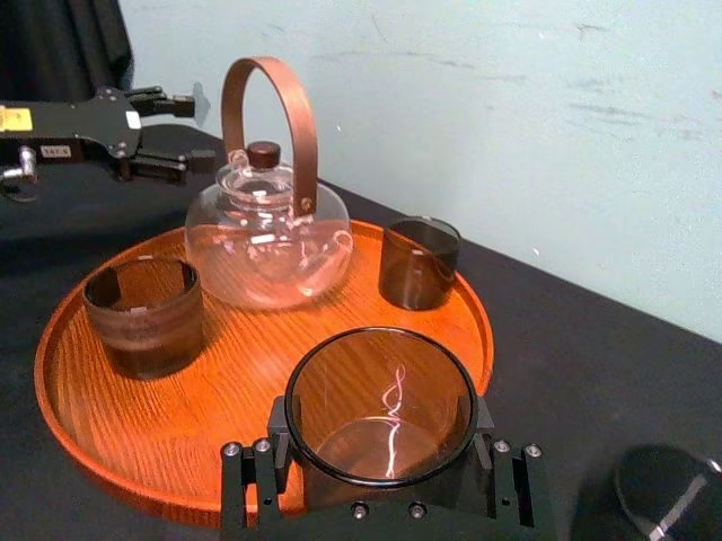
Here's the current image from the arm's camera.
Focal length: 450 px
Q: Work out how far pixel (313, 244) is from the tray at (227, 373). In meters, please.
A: 0.114 m
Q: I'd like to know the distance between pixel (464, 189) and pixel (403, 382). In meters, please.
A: 0.353 m
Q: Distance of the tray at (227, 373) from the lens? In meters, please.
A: 0.310 m
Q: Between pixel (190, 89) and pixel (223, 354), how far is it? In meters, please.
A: 0.660 m
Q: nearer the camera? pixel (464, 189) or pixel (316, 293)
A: pixel (316, 293)
